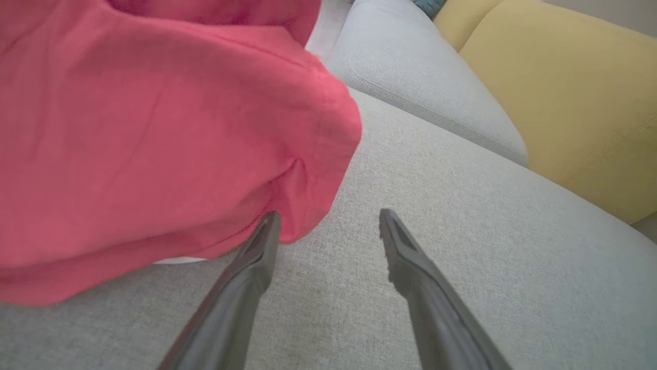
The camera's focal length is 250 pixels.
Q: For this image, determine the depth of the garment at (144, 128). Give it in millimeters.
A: 80 mm
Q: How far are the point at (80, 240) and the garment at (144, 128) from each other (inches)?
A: 1.9 in
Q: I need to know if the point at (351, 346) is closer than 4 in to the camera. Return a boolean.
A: False
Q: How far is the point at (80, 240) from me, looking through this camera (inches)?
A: 3.4 in
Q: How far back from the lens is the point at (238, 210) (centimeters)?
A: 11.9 cm
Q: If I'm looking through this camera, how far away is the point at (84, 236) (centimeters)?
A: 8.6 cm
